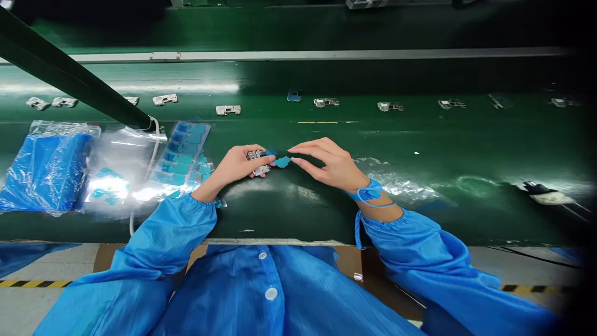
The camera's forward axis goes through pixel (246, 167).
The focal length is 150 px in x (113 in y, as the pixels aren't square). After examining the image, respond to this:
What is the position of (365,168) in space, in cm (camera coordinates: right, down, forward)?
(28.7, 0.4, 35.2)

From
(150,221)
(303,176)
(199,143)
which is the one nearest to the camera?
(150,221)

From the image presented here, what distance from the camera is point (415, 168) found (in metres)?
0.358

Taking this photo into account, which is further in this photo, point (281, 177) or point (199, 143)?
point (199, 143)

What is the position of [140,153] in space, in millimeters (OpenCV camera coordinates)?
(-269, -46, 366)

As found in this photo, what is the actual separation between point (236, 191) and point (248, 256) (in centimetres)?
19.5

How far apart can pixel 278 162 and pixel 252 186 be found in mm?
95

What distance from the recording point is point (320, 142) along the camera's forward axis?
0.267 metres

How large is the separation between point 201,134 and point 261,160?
19.9 cm

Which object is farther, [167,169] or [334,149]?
[167,169]

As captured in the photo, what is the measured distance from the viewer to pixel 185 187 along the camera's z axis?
1.131ft

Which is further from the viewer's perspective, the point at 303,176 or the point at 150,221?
the point at 303,176

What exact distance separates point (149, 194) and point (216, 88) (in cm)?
42.5

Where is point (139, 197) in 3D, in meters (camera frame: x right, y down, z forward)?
(-0.247, 0.090, 0.331)

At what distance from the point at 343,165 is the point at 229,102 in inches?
14.25

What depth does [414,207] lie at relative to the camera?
13.17 inches

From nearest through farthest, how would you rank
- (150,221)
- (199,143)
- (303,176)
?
(150,221) < (303,176) < (199,143)

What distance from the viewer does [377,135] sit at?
37.8 cm

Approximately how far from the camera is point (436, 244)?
0.241 m

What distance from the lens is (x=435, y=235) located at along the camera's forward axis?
245 millimetres

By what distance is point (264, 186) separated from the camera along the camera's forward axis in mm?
336

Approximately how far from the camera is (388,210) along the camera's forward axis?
0.832 ft

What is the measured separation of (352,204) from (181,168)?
408 mm
